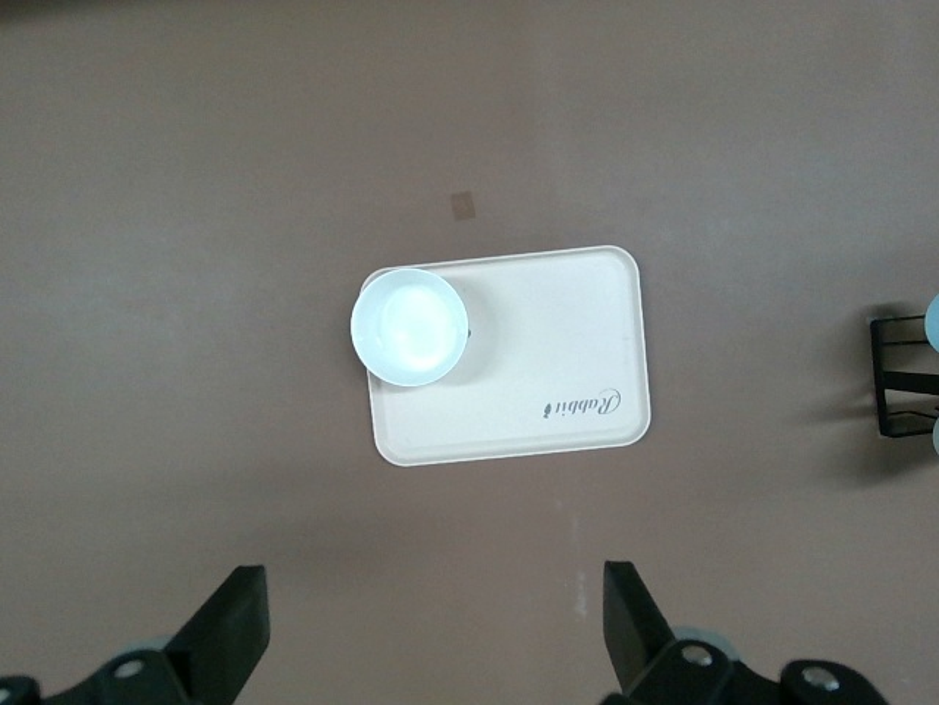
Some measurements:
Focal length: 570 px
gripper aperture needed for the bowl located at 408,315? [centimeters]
To grasp the bowl located at 408,315, the gripper must open about 11.9 cm.
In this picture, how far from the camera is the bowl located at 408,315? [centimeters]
Looking through the camera, the bowl located at 408,315 is about 61.3 cm away.
